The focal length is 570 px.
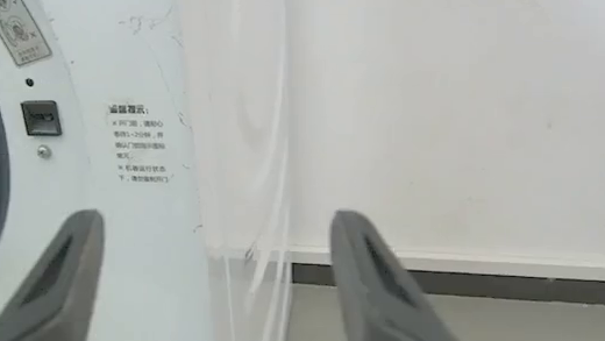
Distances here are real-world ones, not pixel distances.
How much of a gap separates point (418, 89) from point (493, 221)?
23.1cm

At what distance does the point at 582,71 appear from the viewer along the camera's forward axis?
78.7 centimetres

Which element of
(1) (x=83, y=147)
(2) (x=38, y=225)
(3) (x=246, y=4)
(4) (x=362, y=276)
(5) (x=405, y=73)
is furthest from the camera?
(5) (x=405, y=73)

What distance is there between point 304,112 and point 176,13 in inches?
22.28

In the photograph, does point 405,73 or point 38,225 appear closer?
point 38,225

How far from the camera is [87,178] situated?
316mm

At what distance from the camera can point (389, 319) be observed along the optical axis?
86mm

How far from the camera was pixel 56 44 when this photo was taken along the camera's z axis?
303 mm

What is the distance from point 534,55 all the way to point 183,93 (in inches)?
24.18

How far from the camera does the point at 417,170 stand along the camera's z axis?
0.858 metres

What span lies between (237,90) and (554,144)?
0.548m

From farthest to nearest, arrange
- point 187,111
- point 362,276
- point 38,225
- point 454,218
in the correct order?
point 454,218 > point 38,225 > point 187,111 > point 362,276

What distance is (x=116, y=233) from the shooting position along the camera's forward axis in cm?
32.9

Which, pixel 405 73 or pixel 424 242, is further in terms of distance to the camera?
pixel 424 242

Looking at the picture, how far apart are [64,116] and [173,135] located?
76 mm

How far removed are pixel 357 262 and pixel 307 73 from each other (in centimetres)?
73.1

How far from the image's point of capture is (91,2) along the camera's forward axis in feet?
0.897

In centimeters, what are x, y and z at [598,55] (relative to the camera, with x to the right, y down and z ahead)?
(36.1, -14.2, 77.8)

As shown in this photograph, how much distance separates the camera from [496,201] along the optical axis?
2.844ft

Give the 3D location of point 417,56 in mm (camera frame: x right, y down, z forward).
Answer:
(146, -150, 793)

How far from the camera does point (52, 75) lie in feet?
1.019

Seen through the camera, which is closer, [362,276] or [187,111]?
[362,276]

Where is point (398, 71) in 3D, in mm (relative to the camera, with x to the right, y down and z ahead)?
(124, -132, 803)
